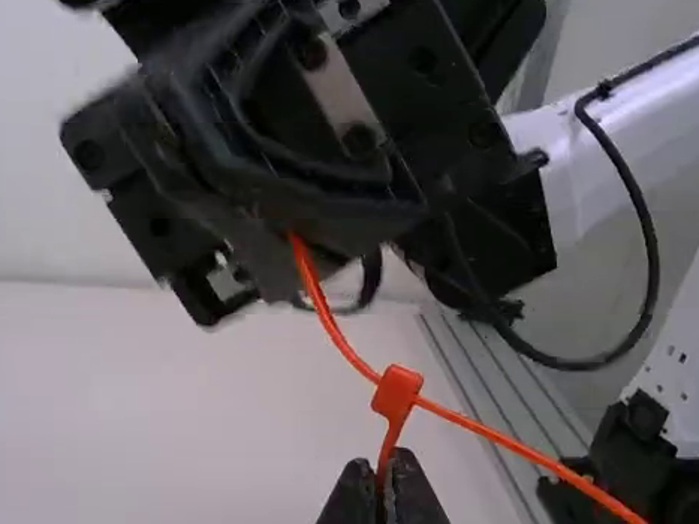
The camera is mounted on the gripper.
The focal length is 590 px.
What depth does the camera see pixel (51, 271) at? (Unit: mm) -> 898mm
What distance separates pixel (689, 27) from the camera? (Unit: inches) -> 35in
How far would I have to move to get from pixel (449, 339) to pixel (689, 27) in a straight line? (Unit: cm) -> 62cm
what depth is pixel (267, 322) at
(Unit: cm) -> 88cm
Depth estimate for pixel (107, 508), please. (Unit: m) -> 0.53m
